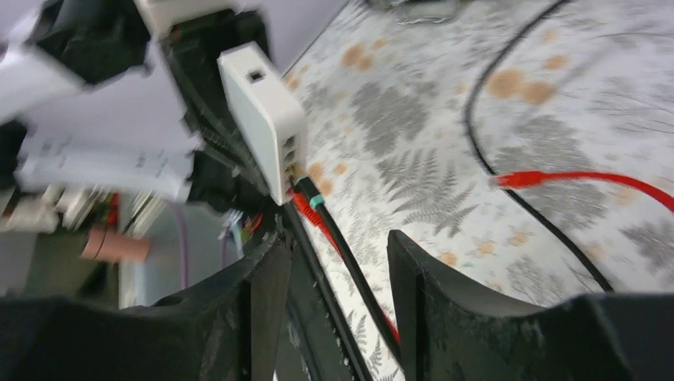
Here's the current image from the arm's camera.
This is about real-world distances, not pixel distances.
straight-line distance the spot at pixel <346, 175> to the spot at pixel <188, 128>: 273 mm
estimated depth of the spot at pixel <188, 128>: 288 mm
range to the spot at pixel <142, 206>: 975 mm
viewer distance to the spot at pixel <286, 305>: 518 mm
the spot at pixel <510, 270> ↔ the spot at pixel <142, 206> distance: 970 mm
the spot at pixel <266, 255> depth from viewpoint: 108 mm
